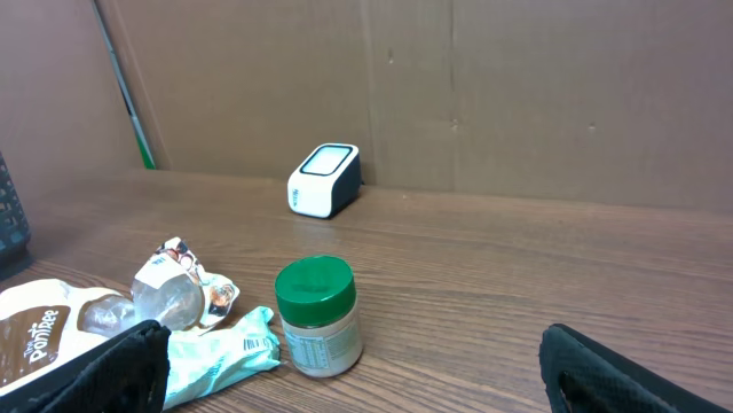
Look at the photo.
The axial distance from the jaws to the green-lidded jar near (314, 282) is 178 millimeters.
To be in line with the green-lidded jar near (314, 282), the fingertips should slide 41 millimeters left.
